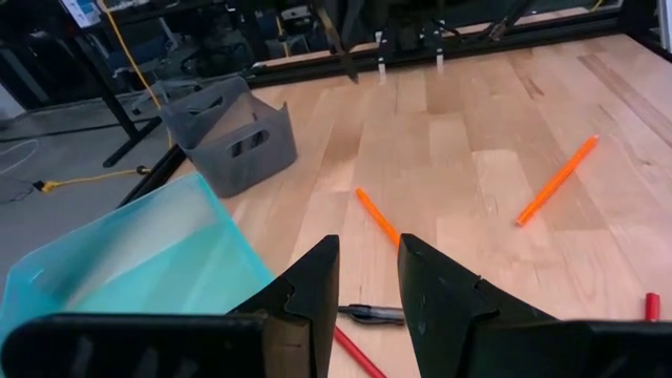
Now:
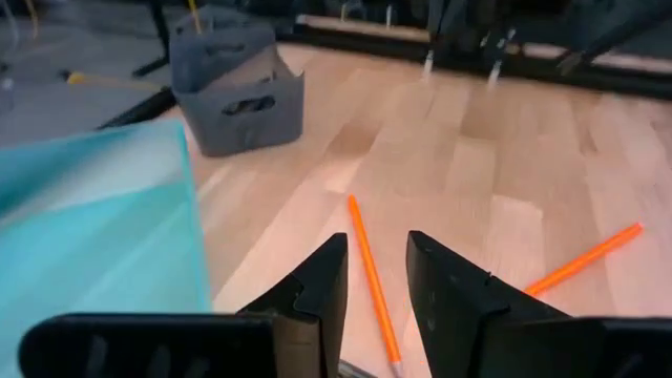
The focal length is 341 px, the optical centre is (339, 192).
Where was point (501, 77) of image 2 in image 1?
[446, 59]
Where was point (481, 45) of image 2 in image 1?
[421, 39]
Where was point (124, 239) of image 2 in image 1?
[182, 283]
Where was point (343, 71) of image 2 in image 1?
[312, 96]
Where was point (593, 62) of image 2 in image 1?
[516, 24]
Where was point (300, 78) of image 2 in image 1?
[284, 109]
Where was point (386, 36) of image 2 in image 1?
[337, 55]
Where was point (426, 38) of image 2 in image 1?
[374, 46]
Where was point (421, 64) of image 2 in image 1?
[376, 70]
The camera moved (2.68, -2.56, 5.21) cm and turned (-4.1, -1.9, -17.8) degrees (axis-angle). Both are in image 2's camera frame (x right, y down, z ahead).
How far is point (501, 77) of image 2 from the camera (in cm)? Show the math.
Same point in image 1: (446, 59)
Lens distortion: small
Without the rotation = (446, 59) rotated by (4.1, 1.9, 17.8) degrees = (503, 72)
Disparity in y = 72 - 77 = -5 px, too small to triangulate
Depth by eye ≈ 56.4 cm
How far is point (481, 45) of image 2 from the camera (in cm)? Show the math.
Same point in image 1: (421, 39)
Lens distortion: small
Without the rotation = (421, 39) rotated by (4.1, 1.9, 17.8) degrees = (485, 43)
Disparity in x = 485 - 481 = 4 px, too small to triangulate
Depth by eye ≈ 56.3 cm
